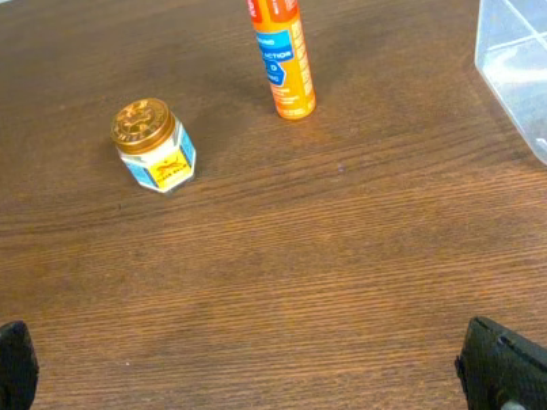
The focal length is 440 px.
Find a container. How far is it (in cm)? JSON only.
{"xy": [149, 135], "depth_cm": 26.1}
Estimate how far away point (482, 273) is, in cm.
20.9
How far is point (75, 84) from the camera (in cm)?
41.2
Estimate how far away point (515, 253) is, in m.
0.211
